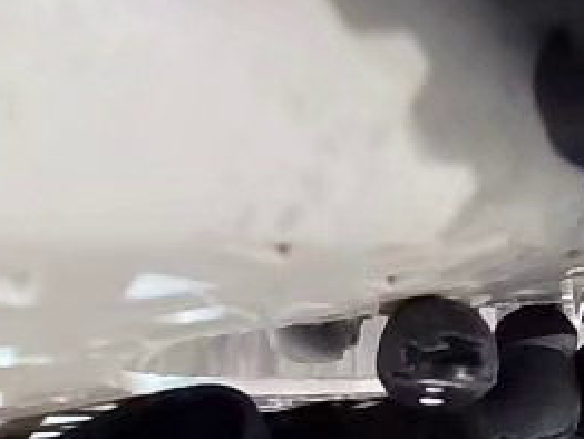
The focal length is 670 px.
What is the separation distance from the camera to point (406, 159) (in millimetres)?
68

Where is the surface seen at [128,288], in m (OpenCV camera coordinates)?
(-0.015, 0.007, 0.071)

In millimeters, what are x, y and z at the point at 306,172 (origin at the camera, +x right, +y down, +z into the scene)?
(2, -4, 66)

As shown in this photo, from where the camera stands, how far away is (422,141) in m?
0.067

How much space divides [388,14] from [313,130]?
0.012 metres

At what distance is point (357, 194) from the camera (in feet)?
0.226

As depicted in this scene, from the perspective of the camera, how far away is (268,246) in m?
0.071

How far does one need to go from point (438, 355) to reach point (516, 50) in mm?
45

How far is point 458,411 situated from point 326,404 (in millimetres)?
23

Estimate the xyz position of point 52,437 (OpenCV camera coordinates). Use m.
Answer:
(-0.031, 0.029, 0.094)

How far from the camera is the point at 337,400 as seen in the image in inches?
4.41

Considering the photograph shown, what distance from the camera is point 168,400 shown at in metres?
0.095

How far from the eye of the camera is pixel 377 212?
71 mm

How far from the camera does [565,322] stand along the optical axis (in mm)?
111

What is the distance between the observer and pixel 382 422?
0.334ft

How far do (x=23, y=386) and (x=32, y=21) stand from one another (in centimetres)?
5.2

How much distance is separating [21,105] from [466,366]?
2.47 inches

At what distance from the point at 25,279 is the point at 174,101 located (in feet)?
0.068
